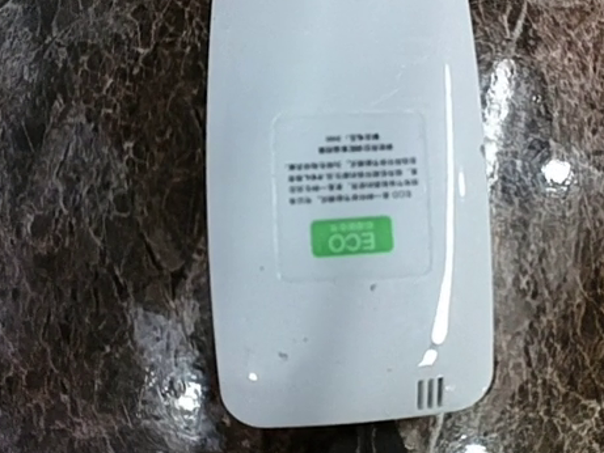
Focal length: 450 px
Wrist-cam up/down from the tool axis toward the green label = up
